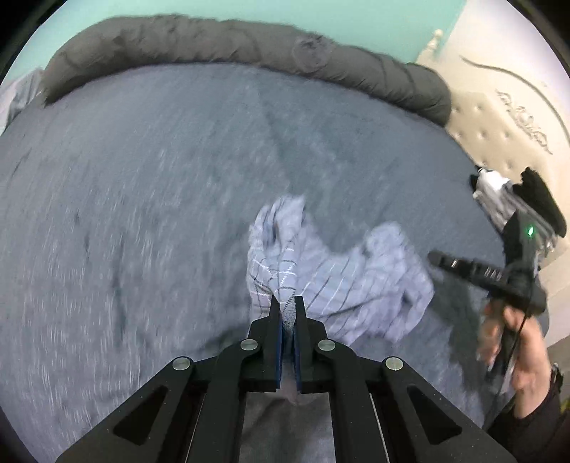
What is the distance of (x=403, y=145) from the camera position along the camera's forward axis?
1.698 ft

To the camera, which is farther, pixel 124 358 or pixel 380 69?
pixel 380 69

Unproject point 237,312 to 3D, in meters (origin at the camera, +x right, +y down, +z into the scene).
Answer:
(-0.046, 0.066, 0.197)

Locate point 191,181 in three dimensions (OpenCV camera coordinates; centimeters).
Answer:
(-12.0, -7.7, 25.2)

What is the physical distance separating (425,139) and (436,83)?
38.9cm

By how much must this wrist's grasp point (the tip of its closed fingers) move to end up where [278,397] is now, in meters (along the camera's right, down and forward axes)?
(-0.007, 0.103, 0.029)

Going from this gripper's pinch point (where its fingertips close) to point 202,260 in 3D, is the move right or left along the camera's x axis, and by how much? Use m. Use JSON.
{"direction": "left", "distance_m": 0.084}

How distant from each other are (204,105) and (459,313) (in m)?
0.60

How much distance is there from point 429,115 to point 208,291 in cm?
113.1

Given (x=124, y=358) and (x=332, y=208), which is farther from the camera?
(x=332, y=208)

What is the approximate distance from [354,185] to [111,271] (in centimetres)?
35.8

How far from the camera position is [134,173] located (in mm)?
232

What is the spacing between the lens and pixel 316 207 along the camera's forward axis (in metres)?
0.29

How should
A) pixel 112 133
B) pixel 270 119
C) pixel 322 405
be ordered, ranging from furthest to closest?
pixel 270 119 → pixel 112 133 → pixel 322 405

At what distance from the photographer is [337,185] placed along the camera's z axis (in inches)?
12.88

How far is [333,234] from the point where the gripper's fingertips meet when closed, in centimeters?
16.3

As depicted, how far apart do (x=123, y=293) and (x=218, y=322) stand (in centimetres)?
9.9

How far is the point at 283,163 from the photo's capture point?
1.044ft

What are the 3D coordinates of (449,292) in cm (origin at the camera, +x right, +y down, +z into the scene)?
(27.0, 8.4, 28.5)

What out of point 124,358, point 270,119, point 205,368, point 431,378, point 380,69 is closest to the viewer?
point 205,368

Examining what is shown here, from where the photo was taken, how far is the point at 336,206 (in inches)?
11.87

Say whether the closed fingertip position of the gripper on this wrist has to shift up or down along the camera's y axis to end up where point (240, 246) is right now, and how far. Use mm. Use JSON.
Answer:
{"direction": "up", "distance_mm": 30}

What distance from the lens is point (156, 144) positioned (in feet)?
0.89

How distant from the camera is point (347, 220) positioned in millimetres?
294

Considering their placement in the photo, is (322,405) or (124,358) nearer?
(124,358)

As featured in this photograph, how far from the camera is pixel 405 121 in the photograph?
0.67m

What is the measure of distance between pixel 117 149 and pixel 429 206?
0.59 meters
